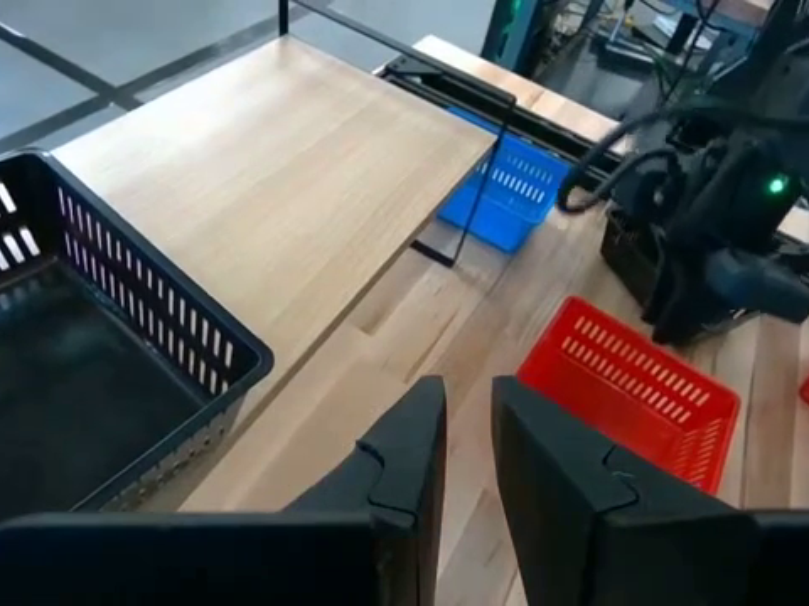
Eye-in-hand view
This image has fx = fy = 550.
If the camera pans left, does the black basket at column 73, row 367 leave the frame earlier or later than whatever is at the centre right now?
later
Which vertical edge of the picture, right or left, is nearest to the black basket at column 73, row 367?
left
